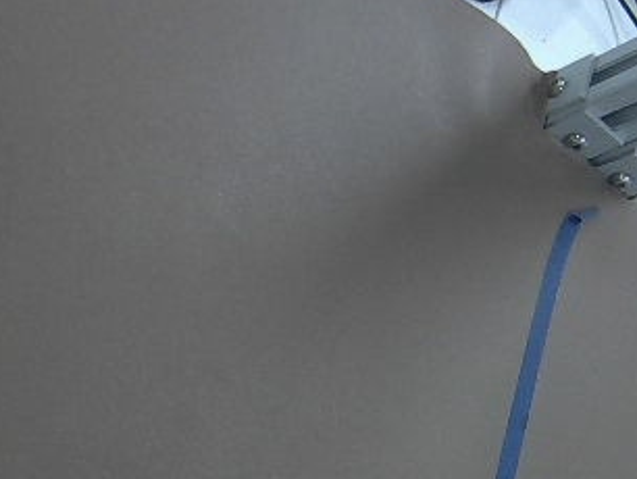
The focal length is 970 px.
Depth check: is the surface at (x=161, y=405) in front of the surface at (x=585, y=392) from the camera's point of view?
Yes
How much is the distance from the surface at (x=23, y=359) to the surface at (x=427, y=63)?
Roughly 8.8 inches
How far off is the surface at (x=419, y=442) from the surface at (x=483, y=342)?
Roughly 2.2 inches
